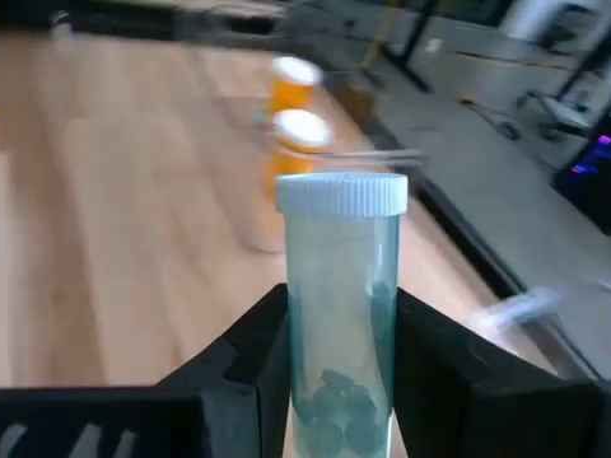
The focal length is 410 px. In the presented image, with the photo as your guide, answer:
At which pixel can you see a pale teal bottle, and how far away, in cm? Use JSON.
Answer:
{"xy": [339, 305], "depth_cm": 8.7}

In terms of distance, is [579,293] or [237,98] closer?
[237,98]

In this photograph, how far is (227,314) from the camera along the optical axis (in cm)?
27.8

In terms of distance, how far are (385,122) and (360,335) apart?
440 millimetres

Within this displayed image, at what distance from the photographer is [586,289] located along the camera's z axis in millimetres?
1948

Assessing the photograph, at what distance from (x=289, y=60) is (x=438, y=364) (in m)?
0.405

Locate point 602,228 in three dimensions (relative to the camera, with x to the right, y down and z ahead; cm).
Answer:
(176.0, -0.3, 244.1)

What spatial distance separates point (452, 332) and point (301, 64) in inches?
15.71

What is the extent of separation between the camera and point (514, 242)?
2031 millimetres

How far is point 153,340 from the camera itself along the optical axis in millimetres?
250

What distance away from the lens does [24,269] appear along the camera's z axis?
10.08 inches

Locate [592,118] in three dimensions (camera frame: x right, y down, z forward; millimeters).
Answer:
(2251, -864, 3230)

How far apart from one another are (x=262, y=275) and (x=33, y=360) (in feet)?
0.496

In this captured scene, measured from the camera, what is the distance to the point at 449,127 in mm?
2701

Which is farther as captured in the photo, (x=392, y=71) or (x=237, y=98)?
(x=392, y=71)

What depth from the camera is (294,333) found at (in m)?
0.092

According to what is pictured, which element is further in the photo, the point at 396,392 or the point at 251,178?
the point at 251,178

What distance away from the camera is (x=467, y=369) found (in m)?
0.063
